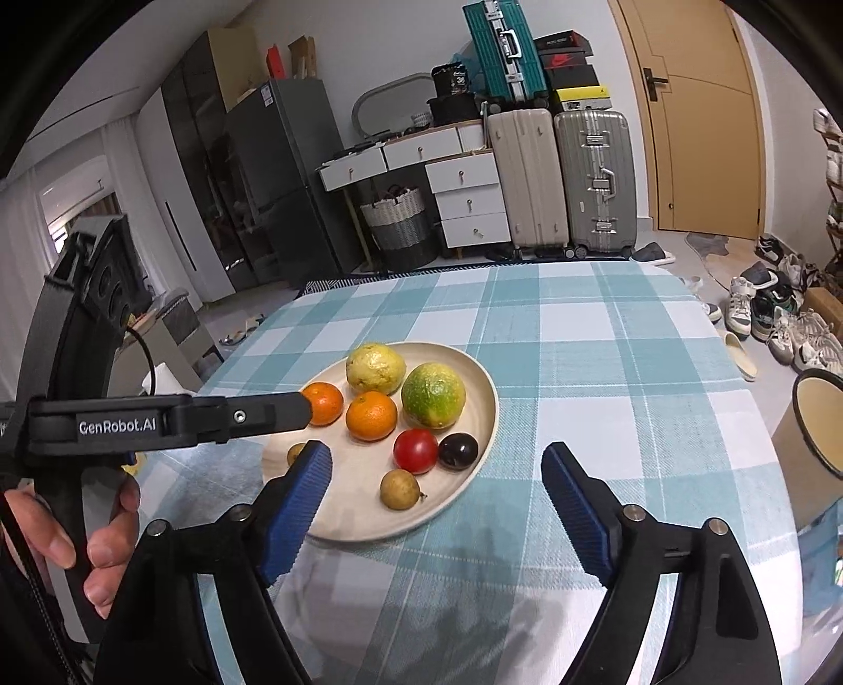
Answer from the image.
Q: In terms of width, is the red tomato @ (414, 450) smaller than 6 cm? True or false?
A: true
Q: Is the blue-and-white checked cloth @ (604, 358) positioned on the right or on the left of the red tomato @ (414, 450), as seen in the image?
A: right
Q: Which way across the photo must the yellow fruit @ (373, 367) be dragged so that it reaches the blue-and-white checked cloth @ (604, 358)? Answer right or left.
A: right
Q: is the yellow fruit @ (373, 367) down or up from the cream plate @ (352, 512) in the frame
A: up
Q: Going by the photo, to move the cream plate @ (352, 512) to where the blue-and-white checked cloth @ (604, 358) is, would you go right or left?
A: right
Q: When the cream plate @ (352, 512) is moved to the blue-and-white checked cloth @ (604, 358), is the motion up or down in the image?
A: up
